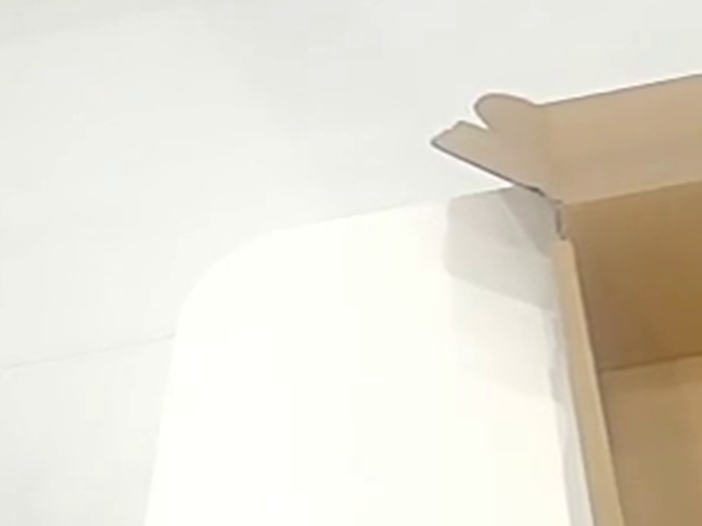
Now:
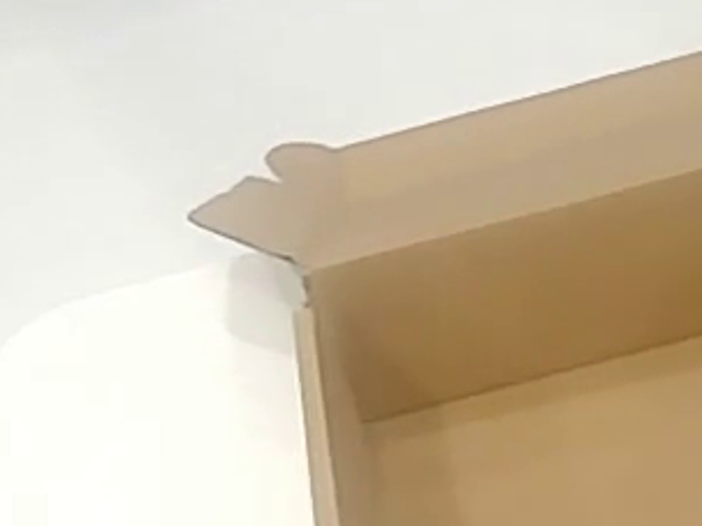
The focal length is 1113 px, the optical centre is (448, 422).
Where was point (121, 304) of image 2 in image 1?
[330, 237]
